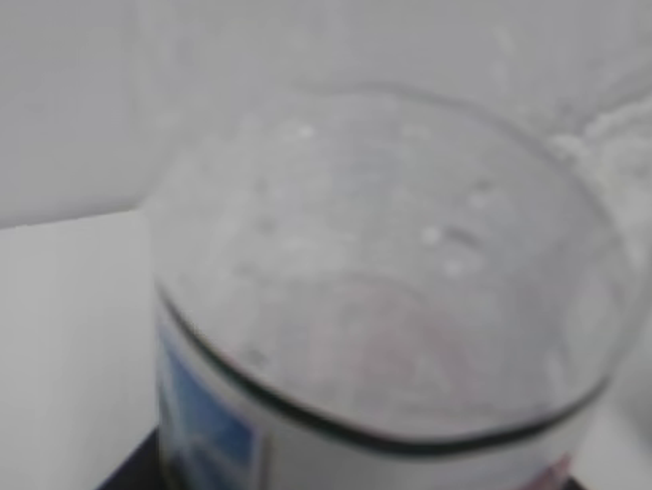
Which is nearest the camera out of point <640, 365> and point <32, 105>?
point <640, 365>
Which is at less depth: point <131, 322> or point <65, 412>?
point <65, 412>
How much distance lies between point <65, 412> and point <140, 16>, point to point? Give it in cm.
18.2 centimeters
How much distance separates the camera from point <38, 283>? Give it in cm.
33.7 centimeters
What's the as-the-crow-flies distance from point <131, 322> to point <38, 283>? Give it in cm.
5.1 centimeters
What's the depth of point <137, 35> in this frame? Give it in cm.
36.1 centimeters
